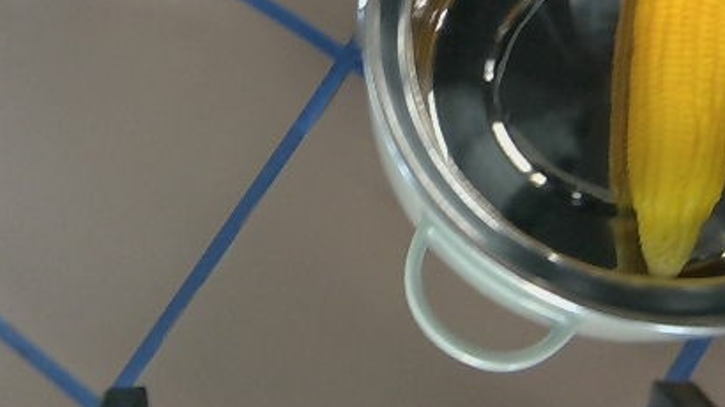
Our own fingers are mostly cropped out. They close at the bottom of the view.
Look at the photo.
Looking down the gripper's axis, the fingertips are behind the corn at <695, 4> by 215 mm.
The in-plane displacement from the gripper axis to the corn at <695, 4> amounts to 152 mm to the right and 82 mm up.
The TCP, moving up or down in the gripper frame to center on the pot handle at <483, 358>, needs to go 55 mm down.
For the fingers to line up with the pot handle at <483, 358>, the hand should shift 47 mm to the right.
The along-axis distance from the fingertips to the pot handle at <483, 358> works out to 150 mm.
